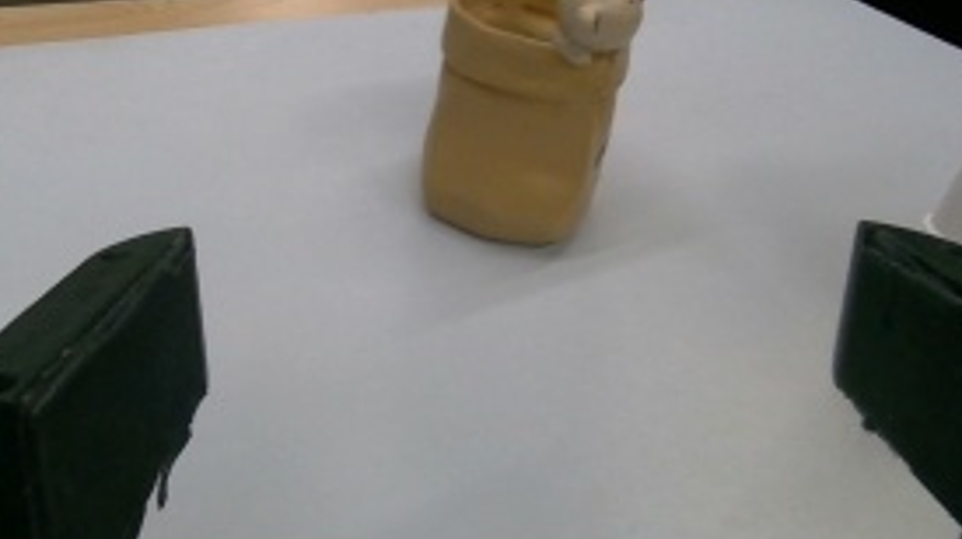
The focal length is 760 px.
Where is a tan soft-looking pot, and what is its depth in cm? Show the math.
Location: (522, 113)
Opposite edges: (439, 91), (611, 125)
Span in pixels = √((611 − 439)² + (125 − 91)²) = 175 px
Actual span ≈ 6.1 cm
Distance from the camera = focal length × actual span ÷ span in pixels = 760 × 6.1 ÷ 175 = 26.5 cm
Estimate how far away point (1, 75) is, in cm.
33.2
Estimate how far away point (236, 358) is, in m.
0.223
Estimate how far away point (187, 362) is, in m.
0.088
